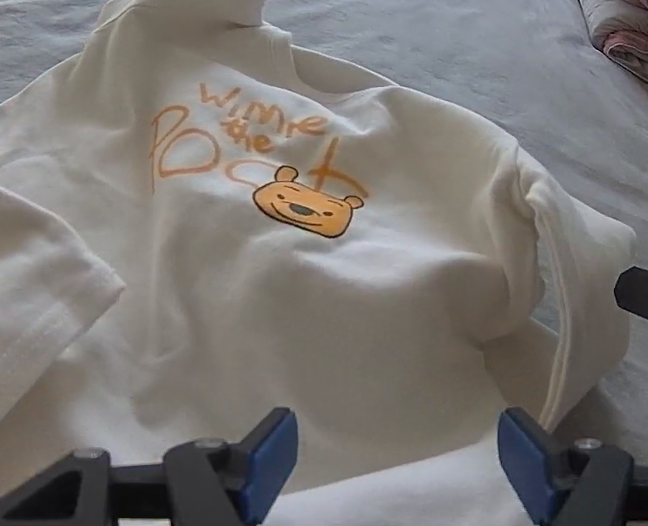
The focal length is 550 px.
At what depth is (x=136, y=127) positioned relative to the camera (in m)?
0.300

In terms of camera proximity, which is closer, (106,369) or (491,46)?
(106,369)

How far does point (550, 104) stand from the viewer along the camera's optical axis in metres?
0.531

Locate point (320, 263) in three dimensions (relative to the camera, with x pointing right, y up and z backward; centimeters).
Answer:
(-0.1, 0.0, -22.4)

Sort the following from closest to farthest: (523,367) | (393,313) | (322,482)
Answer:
(322,482)
(393,313)
(523,367)

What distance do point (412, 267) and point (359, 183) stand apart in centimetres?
7.2

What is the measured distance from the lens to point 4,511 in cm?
7.1

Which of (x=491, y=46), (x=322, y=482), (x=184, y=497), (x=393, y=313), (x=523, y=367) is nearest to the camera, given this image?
(x=184, y=497)

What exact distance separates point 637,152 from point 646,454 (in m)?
0.402

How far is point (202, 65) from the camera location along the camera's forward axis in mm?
318

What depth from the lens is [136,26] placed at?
0.308 m

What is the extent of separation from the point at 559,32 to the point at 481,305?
73.6 cm

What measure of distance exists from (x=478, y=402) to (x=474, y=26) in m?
0.551

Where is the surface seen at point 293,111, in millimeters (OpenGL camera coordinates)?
(-19, 86, -308)

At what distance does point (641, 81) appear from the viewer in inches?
31.15

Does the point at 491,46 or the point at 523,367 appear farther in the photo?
the point at 491,46

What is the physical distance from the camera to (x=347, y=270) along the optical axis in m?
0.224

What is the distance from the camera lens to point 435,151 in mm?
279

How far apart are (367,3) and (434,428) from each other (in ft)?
1.624

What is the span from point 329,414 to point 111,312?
10.1 cm

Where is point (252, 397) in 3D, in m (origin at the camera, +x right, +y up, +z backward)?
(-0.029, -0.052, -0.213)

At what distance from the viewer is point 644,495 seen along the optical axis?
3.16 inches
